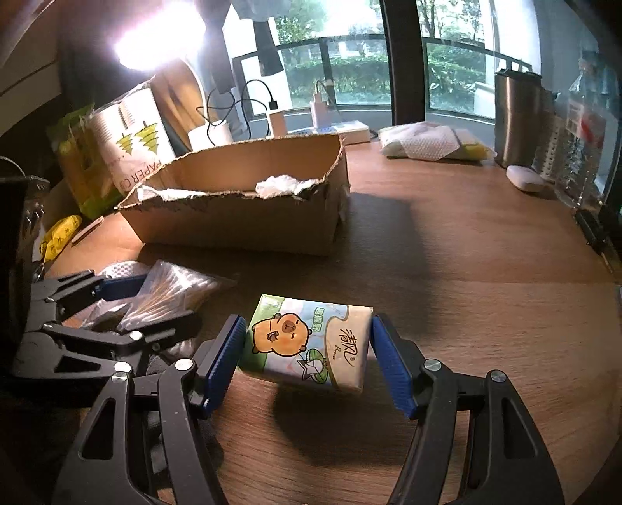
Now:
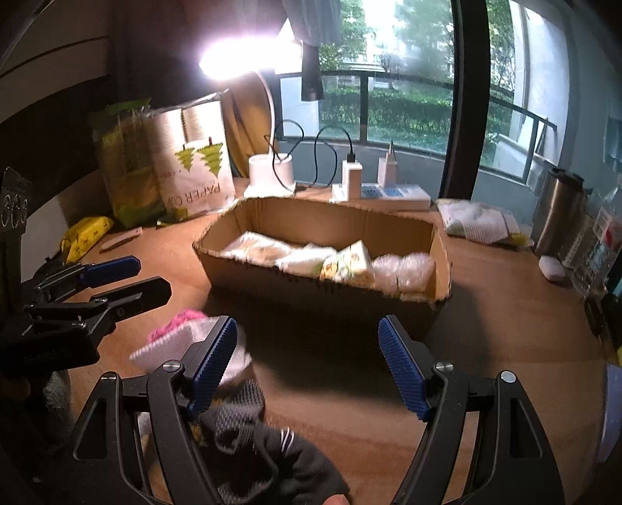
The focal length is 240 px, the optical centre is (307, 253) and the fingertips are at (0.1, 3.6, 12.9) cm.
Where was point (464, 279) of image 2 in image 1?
[401, 192]
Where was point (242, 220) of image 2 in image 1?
[169, 182]
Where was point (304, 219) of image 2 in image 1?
[221, 166]
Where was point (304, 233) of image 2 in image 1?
[223, 179]
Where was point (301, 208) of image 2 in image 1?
[215, 155]
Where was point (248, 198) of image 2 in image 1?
[173, 161]
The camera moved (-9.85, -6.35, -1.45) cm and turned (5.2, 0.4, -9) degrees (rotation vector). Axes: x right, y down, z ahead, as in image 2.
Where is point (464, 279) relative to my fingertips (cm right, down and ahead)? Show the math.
In image 1: (401, 192)
Lens distortion: too large to triangulate
Depth by eye ≈ 27.3 cm
Right of the camera ≈ 21.2 cm
Down from the camera ≈ 3.4 cm
Offset = (right, down, depth) - fingertips = (21.2, 3.4, 27.3) - (0.1, 3.6, 12.9) = (21.1, -0.2, 14.4) cm
Is that point where the fingertips would close? no
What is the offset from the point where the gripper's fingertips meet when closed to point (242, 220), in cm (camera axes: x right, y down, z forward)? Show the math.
In image 1: (169, 182)
Lens distortion: too large to triangulate
Depth by eye ≈ 32.6 cm
Right of the camera ≈ -9.1 cm
Down from the camera ≈ -4.7 cm
Offset = (right, down, depth) - fingertips = (-9.1, -4.7, 32.6) - (0.1, 3.6, 12.9) = (-9.2, -8.3, 19.7) cm
Is that point where the fingertips would close? no
